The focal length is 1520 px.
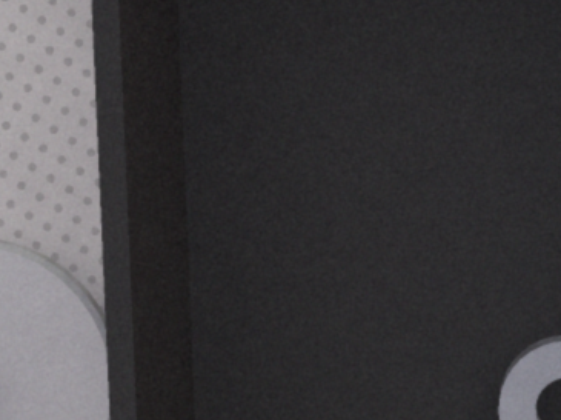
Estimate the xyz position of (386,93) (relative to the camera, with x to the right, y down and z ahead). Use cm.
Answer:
(5.3, -5.8, 75.7)

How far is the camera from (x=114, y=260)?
26.12 inches

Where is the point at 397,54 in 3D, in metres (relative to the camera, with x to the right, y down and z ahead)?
(0.058, -0.077, 0.755)

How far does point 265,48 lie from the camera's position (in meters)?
0.765

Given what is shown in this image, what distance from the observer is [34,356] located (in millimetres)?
783

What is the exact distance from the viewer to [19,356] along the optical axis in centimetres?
78.4

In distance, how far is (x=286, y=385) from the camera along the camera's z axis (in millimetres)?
776

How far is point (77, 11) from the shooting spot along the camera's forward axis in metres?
0.781

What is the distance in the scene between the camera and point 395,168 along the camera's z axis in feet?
2.491

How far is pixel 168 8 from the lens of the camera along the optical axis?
2.455ft

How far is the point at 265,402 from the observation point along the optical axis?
778 millimetres
